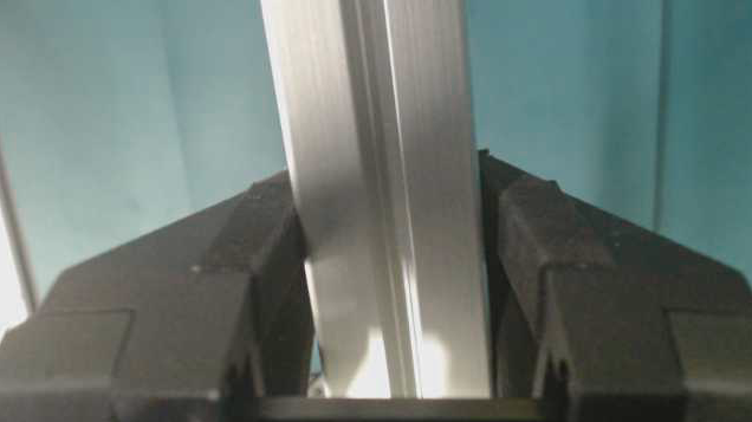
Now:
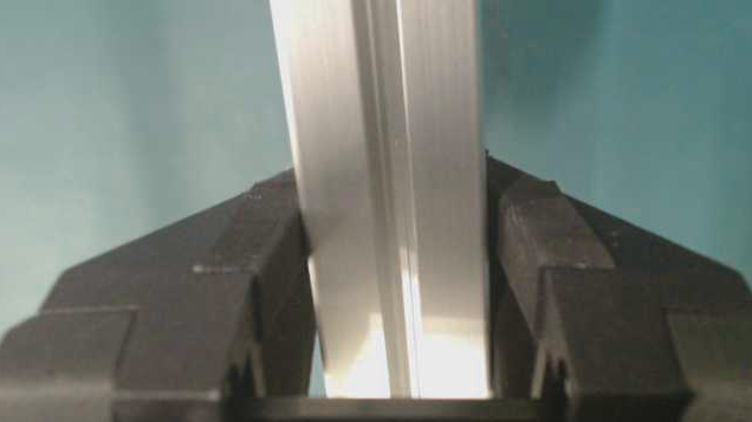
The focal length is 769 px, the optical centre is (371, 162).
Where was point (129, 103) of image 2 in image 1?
[259, 33]
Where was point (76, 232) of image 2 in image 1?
[225, 107]
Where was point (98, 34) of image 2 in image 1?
out of view
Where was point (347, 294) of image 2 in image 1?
moved
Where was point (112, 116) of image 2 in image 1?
[249, 40]
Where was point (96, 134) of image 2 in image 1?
[240, 50]
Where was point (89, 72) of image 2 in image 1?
[239, 16]
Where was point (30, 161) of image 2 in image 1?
[204, 65]
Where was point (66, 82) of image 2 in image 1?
[227, 22]
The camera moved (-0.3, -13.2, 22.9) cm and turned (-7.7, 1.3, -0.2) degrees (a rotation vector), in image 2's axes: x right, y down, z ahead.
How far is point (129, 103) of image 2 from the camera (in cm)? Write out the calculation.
In image 1: (259, 33)
Lens distortion: small
With the camera's turn undone = (259, 33) rotated by (7.7, -1.3, 0.2) degrees = (238, -78)
Shift in y = -78 − 103 = -181 px
Pixels from centre = -78 − 162 = -240 px
Depth = (focal length × move down − pixels from centre × move ahead) / shift = (769 × (-13.2) − (-240) × 22.9) / (-181) = (-10150.8 − (-5496)) / (-181) = -4654.8 / (-181) = 25.7 cm
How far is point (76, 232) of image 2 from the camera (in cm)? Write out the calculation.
In image 1: (225, 107)
Lens distortion: small
With the camera's turn undone = (225, 107) rotated by (7.7, -1.3, 0.2) degrees = (204, 0)
Shift in y = 0 − 232 = -232 px
Pixels from centre = 0 − 162 = -162 px
Depth = (focal length × move down − pixels from centre × move ahead) / shift = (769 × (-13.2) − (-162) × 22.9) / (-232) = (-10150.8 − (-3709.8)) / (-232) = -6441 / (-232) = 27.8 cm
